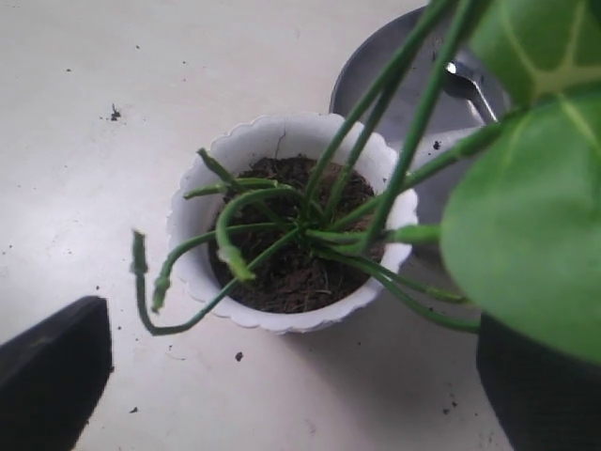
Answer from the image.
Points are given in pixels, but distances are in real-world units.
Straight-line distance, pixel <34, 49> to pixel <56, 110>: 3.9 in.
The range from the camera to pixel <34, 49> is 18.1 in.
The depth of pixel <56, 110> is 16.2 in.
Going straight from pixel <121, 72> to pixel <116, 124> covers 2.5 in.
